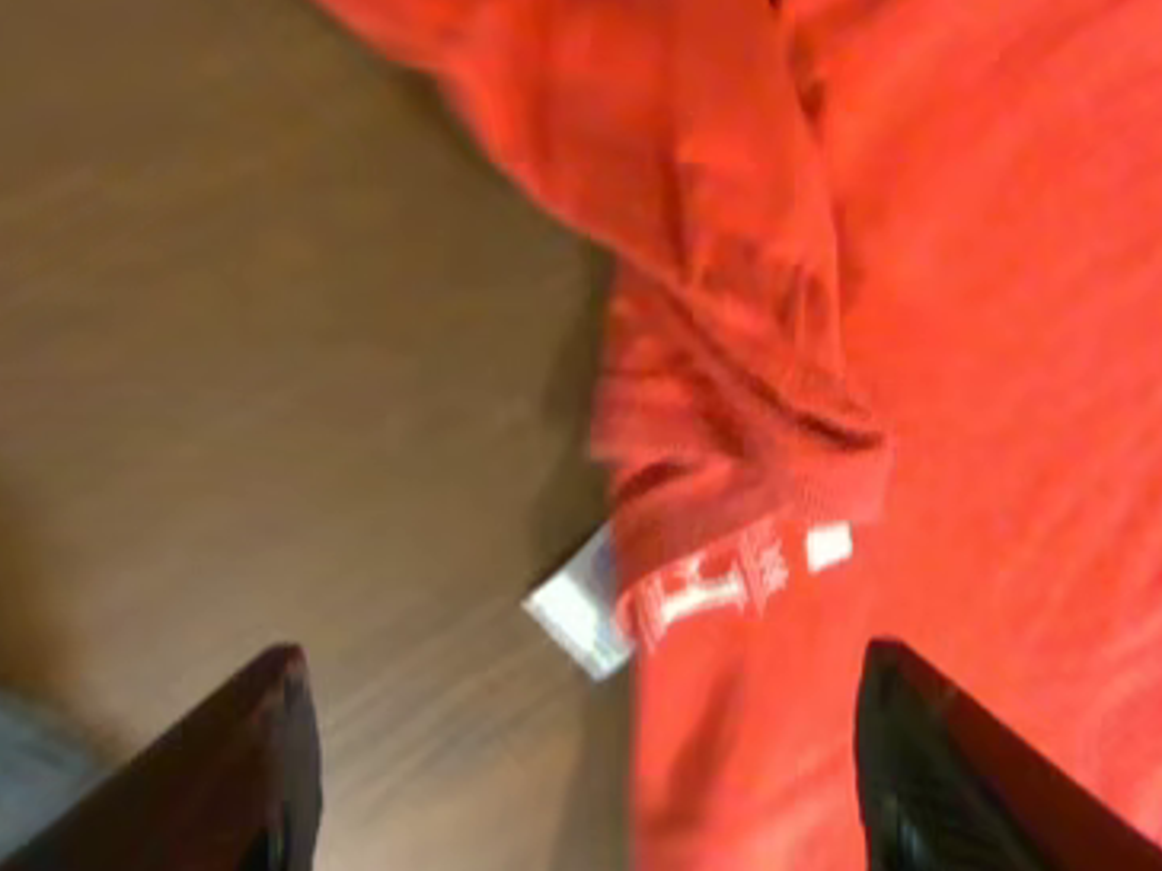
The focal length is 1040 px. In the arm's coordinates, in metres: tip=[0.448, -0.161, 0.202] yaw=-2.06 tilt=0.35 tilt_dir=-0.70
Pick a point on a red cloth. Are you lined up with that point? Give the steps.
Red cloth: at (1048, 74)
Going straight down, the gripper lands at: (534, 363)
Error right in the picture ~ 0.149 m
Error up in the picture ~ 0.085 m
Picture right, in the arm's axes = (cos(yaw), sin(yaw)) = (cos(-2.06), sin(-2.06)) = (-0.470, -0.883)
Picture up, in the arm's axes = (-sin(yaw), cos(yaw)) = (0.883, -0.470)
Move = error right * picture right + error up * picture up = 0.149 * (-0.470, -0.883) + 0.085 * (0.883, -0.470) = (0.005, -0.172) m
Goal = tip + move = (0.448, -0.161) + (0.005, -0.172) = (0.453, -0.333) m
Distance to move = sqrt(0.005**2 + (-0.172)**2) = 0.172 m
Lined up (within 0.02 m)? 0.172 >= 0.02, so no
